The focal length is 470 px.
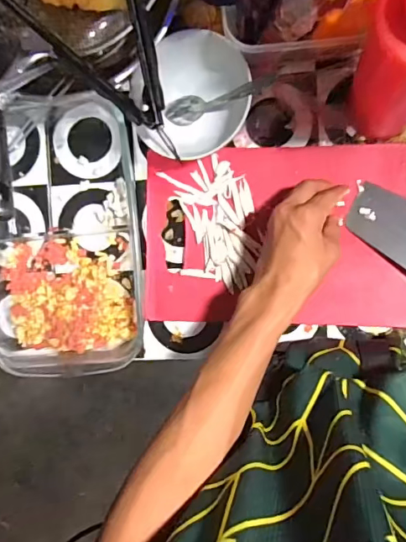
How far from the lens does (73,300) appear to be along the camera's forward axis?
1.685ft

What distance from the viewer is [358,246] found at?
470 millimetres

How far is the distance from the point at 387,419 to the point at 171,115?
34.8cm

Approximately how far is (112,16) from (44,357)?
35.6 cm

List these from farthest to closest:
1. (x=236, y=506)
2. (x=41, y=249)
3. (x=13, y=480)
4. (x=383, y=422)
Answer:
(x=13, y=480)
(x=41, y=249)
(x=383, y=422)
(x=236, y=506)

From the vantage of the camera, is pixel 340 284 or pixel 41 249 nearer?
pixel 340 284

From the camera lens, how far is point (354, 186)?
1.529ft

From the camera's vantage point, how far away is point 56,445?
1.46 meters

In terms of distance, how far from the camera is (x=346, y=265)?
0.48 metres

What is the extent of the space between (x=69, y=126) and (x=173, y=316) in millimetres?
241

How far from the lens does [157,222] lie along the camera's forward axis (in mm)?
509

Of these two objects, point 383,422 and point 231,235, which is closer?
point 383,422

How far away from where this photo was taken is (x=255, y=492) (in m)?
0.31

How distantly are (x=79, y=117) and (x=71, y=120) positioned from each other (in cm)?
1.0

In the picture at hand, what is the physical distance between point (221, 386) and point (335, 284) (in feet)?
0.60

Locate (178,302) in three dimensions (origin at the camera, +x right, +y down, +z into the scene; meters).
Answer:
(-0.026, 0.033, 0.510)

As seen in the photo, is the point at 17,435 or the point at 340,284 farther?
the point at 17,435

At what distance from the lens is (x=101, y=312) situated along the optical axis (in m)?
0.51

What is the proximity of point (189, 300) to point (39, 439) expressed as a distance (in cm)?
116.5

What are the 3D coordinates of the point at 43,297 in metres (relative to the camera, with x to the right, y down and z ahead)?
(-0.175, 0.028, 0.523)

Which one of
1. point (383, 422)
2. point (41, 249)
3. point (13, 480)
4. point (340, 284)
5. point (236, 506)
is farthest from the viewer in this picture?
point (13, 480)

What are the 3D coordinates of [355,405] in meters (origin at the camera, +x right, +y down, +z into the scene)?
(0.121, 0.106, 0.371)

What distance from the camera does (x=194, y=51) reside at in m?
0.45
